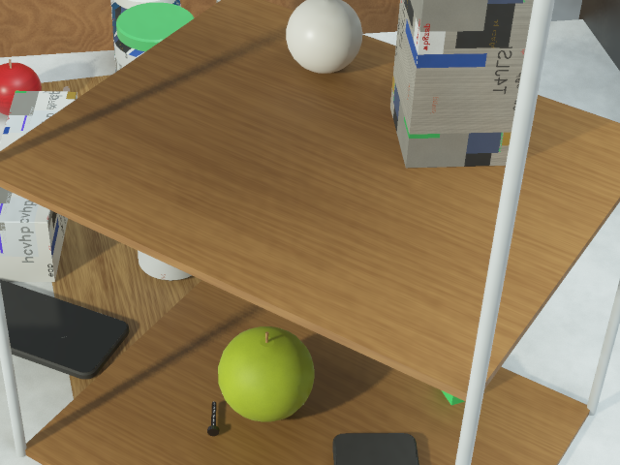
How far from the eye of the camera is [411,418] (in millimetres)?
1045

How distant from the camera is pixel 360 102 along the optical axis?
0.907 meters

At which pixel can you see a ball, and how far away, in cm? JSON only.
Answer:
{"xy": [324, 35], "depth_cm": 89.5}

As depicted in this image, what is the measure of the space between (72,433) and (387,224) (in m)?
0.370

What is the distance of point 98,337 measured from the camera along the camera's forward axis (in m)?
1.102

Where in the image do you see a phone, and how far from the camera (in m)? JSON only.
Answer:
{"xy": [42, 328], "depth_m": 1.108}

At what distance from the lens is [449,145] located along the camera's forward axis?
0.836 m

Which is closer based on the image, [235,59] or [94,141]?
[94,141]

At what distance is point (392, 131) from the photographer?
0.879 metres

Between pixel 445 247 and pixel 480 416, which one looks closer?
pixel 445 247

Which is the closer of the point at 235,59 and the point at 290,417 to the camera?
the point at 235,59

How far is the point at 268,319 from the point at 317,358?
66mm

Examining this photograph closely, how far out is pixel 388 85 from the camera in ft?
3.036

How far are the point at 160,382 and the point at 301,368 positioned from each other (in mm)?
139

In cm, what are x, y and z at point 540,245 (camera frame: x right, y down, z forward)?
(14.5, 0.8, 78.7)

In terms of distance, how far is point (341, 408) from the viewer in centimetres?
105.0

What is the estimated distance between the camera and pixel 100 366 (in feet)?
3.540

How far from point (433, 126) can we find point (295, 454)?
32.5 cm

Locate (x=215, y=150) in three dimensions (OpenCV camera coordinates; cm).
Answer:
(-6.5, -5.6, 85.3)
